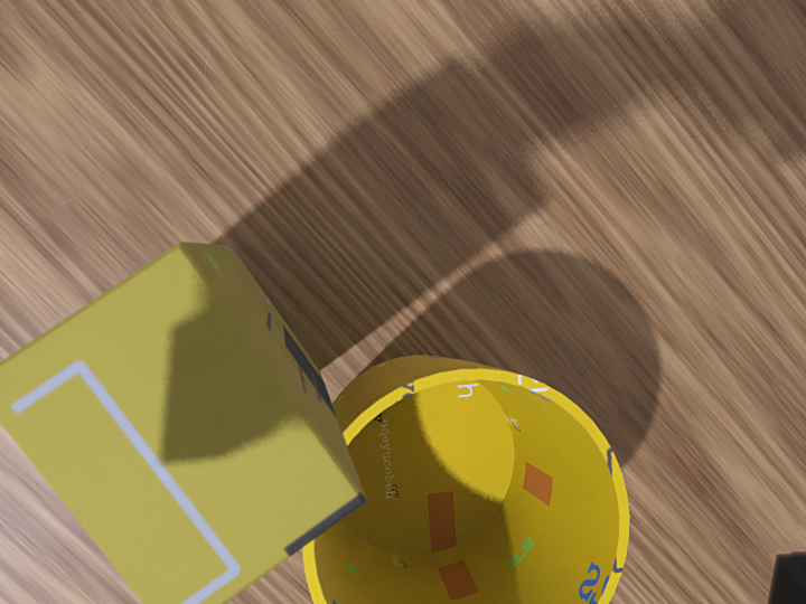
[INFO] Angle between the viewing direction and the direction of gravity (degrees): 10°
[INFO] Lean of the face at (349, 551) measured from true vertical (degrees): 6°
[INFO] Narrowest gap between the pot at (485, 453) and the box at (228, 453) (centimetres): 0.4cm
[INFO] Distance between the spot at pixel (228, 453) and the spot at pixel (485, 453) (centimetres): 20.1cm
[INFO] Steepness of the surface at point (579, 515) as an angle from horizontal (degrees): 85°
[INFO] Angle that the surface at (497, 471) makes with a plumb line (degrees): 90°
